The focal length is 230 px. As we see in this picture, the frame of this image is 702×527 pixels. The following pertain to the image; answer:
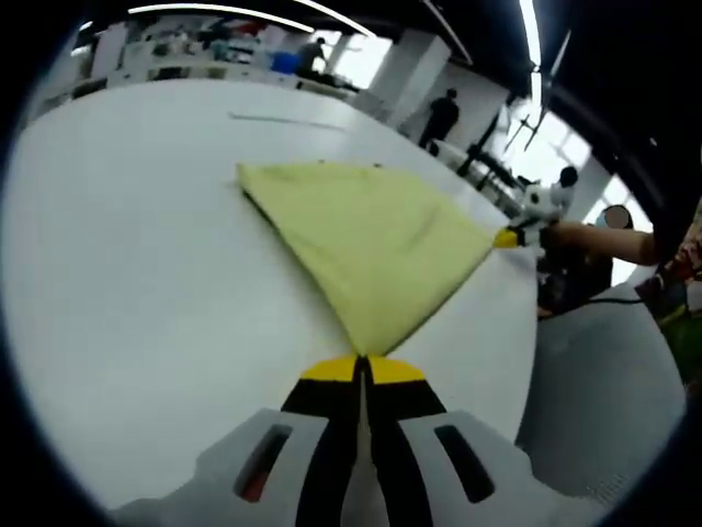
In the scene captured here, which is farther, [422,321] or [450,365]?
[422,321]

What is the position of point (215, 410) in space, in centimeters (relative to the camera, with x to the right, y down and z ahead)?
(-6.5, 6.8, 7.2)

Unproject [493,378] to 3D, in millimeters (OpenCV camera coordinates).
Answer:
(112, 102, 154)

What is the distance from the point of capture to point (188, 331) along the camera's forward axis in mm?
91

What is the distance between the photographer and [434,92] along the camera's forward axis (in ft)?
12.517

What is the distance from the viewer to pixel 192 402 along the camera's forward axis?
0.069m

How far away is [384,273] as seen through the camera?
17.9cm

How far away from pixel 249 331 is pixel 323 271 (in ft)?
0.205

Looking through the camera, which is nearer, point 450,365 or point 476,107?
point 450,365

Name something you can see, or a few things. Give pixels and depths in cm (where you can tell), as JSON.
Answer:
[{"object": "yellow garment", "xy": [368, 236], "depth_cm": 20.5}, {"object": "white table", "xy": [132, 275]}]

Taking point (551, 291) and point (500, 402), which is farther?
point (551, 291)

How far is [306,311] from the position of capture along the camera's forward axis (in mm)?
135

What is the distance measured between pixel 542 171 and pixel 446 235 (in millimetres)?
4622

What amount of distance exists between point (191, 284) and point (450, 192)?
0.533 meters

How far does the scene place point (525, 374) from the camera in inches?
6.76

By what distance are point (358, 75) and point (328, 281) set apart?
5535 mm

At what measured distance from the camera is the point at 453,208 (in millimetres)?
404

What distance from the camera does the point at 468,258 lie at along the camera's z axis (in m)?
0.278
